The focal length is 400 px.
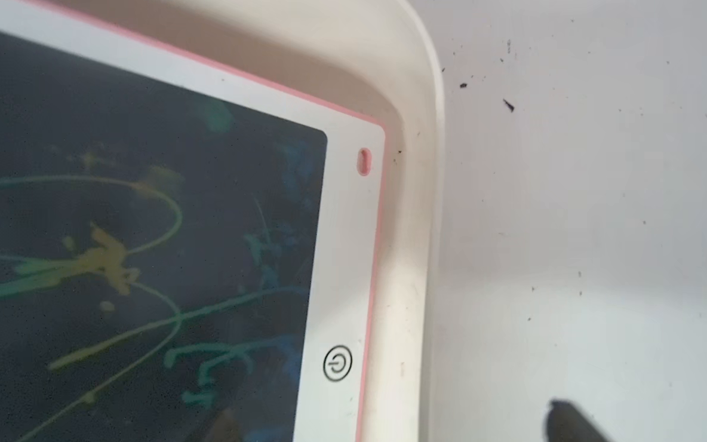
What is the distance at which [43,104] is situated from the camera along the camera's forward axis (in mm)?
103

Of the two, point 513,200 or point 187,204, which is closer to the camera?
point 187,204

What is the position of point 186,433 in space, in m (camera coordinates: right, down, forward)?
(-0.047, 0.055, 0.117)

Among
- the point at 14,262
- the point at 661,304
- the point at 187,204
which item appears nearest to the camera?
the point at 14,262

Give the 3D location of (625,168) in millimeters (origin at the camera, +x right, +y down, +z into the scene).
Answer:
(121, -23, 177)

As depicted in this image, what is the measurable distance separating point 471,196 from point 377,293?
0.061 meters

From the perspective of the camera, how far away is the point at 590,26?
0.635 feet

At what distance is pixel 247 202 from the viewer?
0.132 meters

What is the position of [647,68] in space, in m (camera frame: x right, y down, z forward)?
(0.139, -0.067, 0.184)

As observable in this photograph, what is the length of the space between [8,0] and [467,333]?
0.609 ft

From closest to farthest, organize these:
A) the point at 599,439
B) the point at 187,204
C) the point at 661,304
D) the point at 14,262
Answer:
the point at 599,439
the point at 14,262
the point at 187,204
the point at 661,304

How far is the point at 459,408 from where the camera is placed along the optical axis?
17.2cm

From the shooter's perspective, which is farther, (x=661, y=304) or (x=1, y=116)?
(x=661, y=304)

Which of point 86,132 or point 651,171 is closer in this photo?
point 86,132

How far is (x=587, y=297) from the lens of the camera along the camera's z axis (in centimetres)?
17.1

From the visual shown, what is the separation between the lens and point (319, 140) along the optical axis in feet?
0.481

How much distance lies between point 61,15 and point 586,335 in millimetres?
210

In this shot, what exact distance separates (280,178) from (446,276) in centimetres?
8.8

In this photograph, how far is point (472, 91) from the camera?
7.81 inches

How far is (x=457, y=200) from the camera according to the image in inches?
7.42

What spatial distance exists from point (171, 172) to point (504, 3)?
18.4 centimetres

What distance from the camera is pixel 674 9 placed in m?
0.187

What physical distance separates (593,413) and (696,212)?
0.090 m
